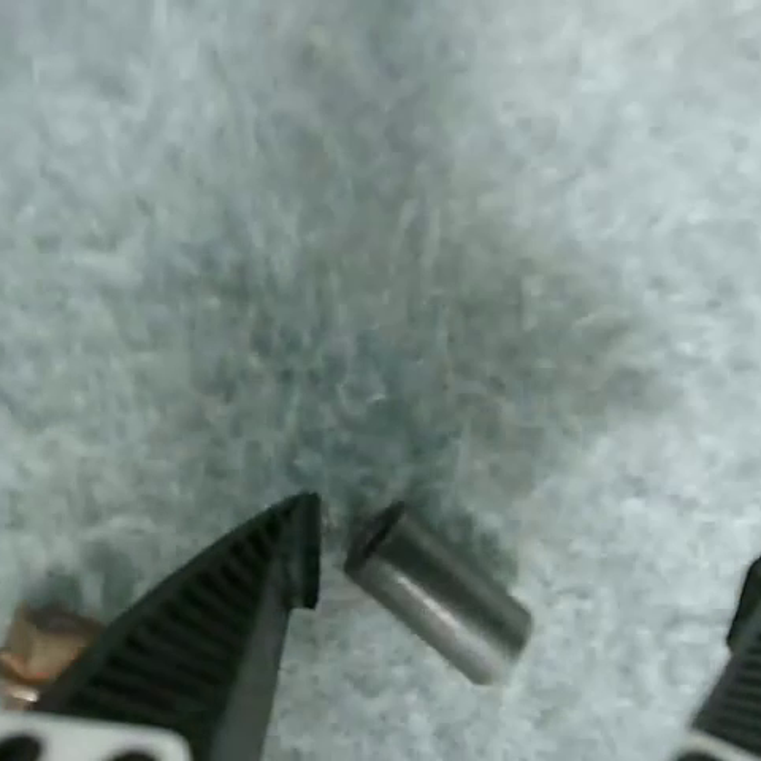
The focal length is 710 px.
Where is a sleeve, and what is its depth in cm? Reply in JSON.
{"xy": [436, 592], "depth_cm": 12.9}
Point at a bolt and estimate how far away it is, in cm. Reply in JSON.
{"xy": [38, 647], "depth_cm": 11.4}
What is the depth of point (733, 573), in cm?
16.3
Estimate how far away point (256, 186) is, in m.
0.14
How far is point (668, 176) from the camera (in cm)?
17.3
